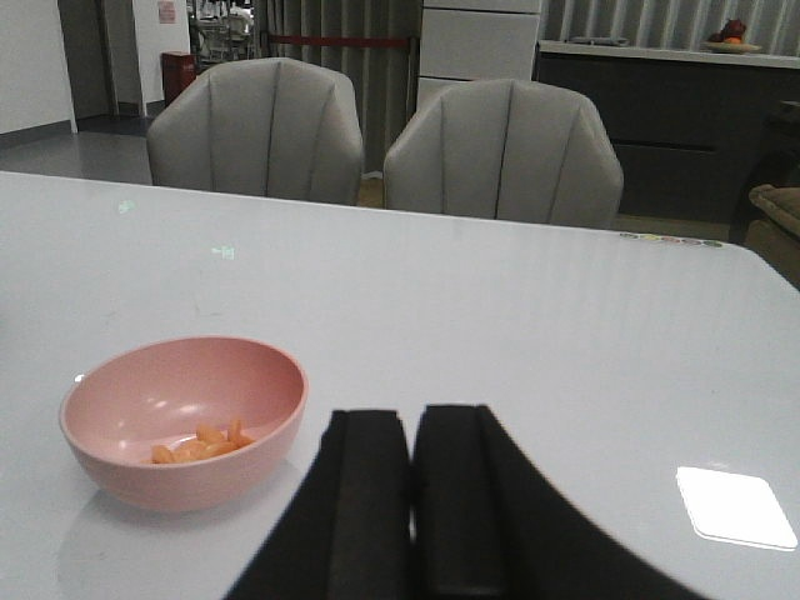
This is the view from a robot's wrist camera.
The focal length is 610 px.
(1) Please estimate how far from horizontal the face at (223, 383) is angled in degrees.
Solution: 61
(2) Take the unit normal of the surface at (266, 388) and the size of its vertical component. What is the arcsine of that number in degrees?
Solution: 28
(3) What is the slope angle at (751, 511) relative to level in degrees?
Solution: 1
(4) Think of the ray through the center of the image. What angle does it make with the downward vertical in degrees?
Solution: 65
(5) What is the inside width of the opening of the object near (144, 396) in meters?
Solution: 0.125
